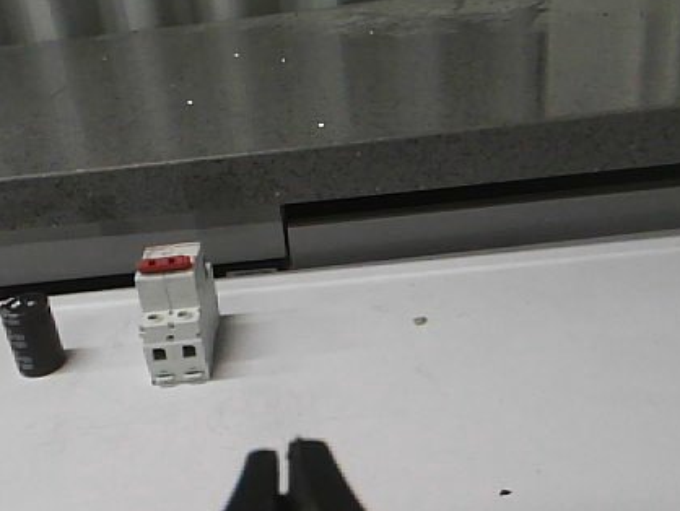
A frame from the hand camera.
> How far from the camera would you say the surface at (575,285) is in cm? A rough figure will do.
53 centimetres or so.
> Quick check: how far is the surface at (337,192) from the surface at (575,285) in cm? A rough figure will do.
They're about 17 centimetres apart.
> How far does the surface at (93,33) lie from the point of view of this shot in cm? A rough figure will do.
Maybe 110 centimetres.
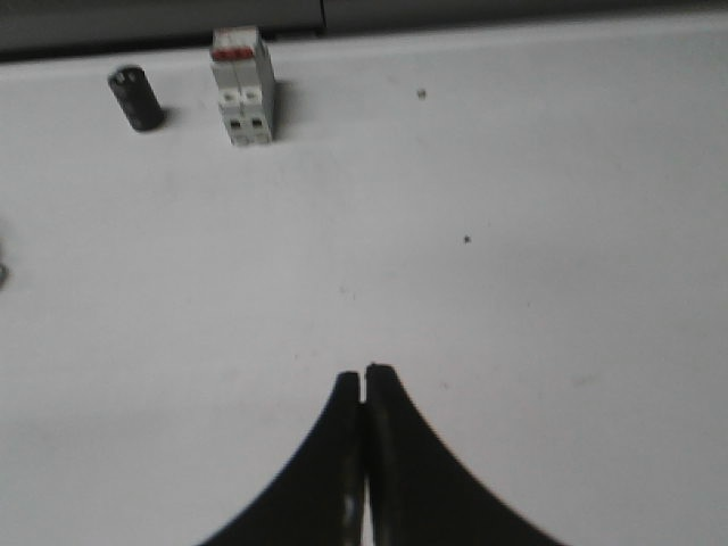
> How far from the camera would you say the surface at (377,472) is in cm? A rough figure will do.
9 centimetres or so.
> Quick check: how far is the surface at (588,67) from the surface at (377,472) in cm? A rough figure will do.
They're about 51 centimetres apart.
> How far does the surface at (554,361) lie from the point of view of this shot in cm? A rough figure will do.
Maybe 35 centimetres.
